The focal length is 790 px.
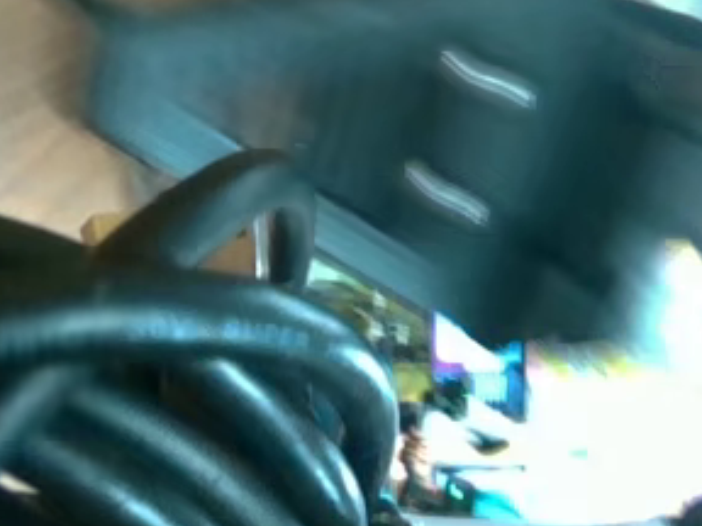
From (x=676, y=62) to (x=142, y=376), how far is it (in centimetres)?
10.9

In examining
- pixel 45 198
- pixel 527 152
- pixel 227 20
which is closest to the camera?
pixel 227 20

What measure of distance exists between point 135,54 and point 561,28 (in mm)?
68

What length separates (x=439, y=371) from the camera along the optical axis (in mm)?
2666

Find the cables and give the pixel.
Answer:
(106, 378)

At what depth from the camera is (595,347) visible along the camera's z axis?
152 millimetres

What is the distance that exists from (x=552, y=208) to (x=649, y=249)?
19 millimetres

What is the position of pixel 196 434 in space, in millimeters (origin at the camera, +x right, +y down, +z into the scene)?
(-15, 17, 78)

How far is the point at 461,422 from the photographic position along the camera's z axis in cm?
265.5

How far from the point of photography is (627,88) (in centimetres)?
14.1

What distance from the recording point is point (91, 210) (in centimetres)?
51.7

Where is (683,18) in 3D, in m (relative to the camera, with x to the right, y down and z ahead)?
(0.058, -0.043, 0.143)

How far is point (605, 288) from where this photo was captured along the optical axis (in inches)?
5.83

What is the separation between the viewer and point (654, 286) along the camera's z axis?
0.145m

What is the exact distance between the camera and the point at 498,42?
128mm

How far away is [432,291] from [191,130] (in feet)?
0.166

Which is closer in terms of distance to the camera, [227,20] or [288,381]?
[288,381]

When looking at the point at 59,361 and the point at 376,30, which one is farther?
the point at 376,30
